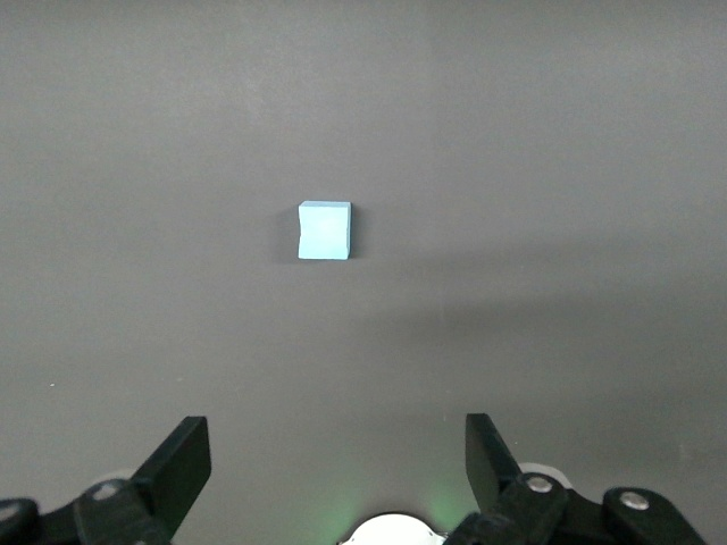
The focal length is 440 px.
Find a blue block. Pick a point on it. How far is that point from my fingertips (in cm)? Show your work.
Where the fingertips would meet: at (339, 443), depth ~ 16.4 cm
Blue block: at (324, 218), depth ~ 50.7 cm
Ahead = object depth - fingertip depth = 50.7 - 16.4 = 34.3 cm
Right of the fingertips ~ -3.9 cm
Down from the fingertips ~ -13.0 cm
Distance = sqrt(ahead**2 + right**2 + down**2) = sqrt(34.3**2 + (-3.9)**2 + (-13.0)**2) = 36.9 cm
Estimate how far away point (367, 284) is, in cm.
59.5
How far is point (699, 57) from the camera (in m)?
0.516
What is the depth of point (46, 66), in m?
0.524
